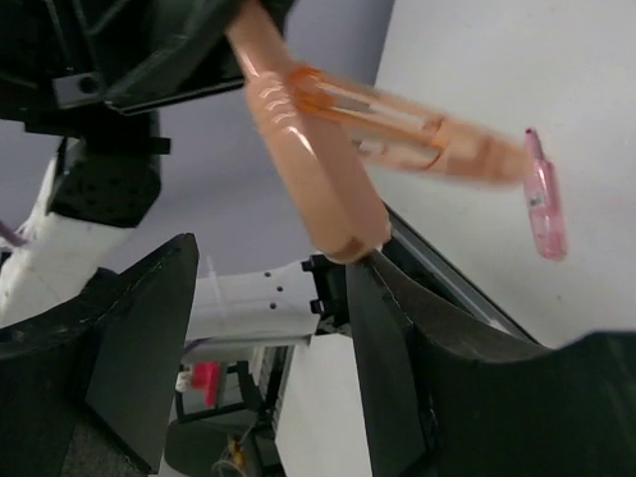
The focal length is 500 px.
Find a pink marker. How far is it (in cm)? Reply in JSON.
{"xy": [543, 201], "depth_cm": 42.5}
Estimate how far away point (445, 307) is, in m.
0.09
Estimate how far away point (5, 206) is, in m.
0.69
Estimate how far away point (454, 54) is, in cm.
56.9
